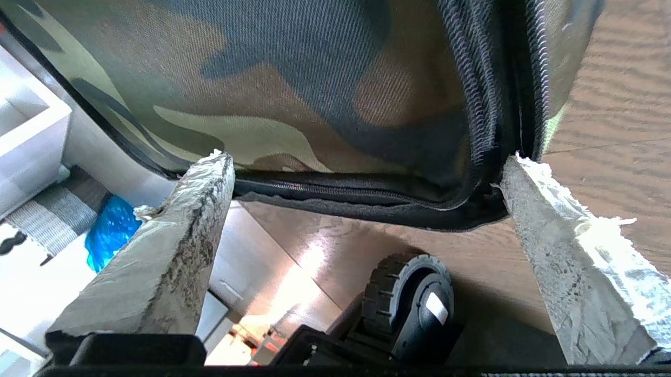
Given pixel (651, 121) and the bag near (314, 74), return the one closer to the camera.

In this photo, of pixel (651, 121) and the bag near (314, 74), the one closer to the camera is the bag near (314, 74).

How much more depth does pixel (359, 282) have than pixel (502, 323)?

The distance from the camera to pixel (359, 282) exceeds that to pixel (502, 323) by 256mm.

Does pixel (435, 292) or pixel (248, 262) sit farther from the camera?

Looking at pixel (435, 292) and pixel (248, 262), the one further back is pixel (248, 262).

